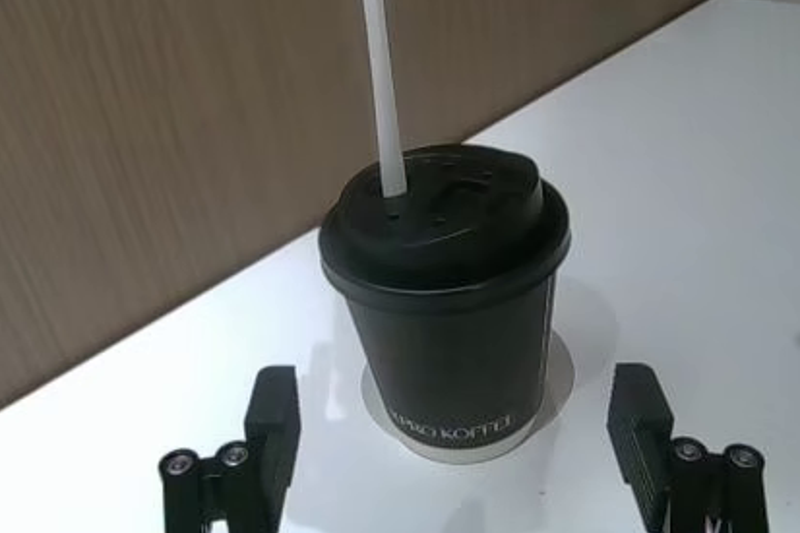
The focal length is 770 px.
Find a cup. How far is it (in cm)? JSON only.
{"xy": [440, 268], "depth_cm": 23.6}
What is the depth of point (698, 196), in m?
0.458
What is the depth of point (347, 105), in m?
0.468
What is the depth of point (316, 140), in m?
0.459
